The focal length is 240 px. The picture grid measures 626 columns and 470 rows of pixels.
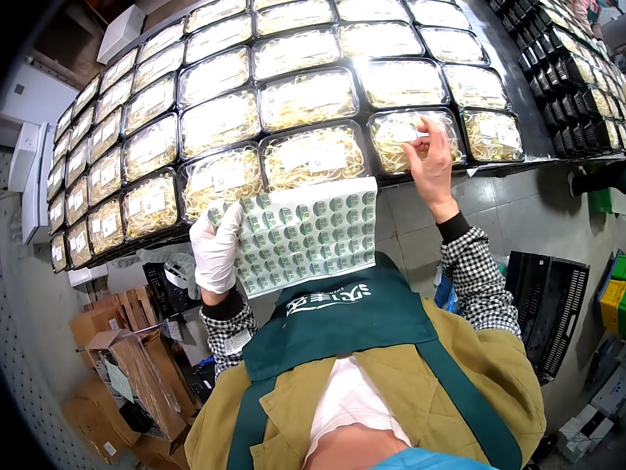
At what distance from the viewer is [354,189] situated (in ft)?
0.93

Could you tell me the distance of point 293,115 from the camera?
15.75 inches

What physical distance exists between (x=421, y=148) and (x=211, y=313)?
1.431ft

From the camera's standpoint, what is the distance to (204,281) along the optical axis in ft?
0.91

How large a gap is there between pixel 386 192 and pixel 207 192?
118.5cm

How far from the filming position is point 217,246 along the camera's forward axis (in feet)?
0.86

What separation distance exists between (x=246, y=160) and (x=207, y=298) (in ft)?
0.82

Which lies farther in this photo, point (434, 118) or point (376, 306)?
point (434, 118)

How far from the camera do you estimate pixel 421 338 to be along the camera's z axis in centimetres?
23.7

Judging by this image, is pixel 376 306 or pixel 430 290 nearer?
pixel 376 306

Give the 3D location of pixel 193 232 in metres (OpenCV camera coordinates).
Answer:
(-0.145, -0.003, 0.266)

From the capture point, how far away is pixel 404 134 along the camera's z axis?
1.255 feet

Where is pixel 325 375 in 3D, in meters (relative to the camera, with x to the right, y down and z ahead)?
(0.009, 0.145, 0.220)

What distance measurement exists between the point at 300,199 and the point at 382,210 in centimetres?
125.0

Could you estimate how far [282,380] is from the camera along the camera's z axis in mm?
223

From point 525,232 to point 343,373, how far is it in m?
1.85

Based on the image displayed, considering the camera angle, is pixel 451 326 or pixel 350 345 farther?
pixel 451 326

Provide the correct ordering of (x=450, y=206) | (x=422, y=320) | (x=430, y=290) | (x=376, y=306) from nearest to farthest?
(x=422, y=320) < (x=376, y=306) < (x=450, y=206) < (x=430, y=290)

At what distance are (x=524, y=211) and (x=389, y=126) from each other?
5.302 feet

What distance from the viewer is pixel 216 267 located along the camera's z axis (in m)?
0.27

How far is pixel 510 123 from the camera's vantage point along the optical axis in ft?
1.19

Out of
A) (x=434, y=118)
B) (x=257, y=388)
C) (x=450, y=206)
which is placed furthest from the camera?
(x=434, y=118)

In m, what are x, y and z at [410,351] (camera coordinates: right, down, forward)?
(0.101, 0.127, 0.224)
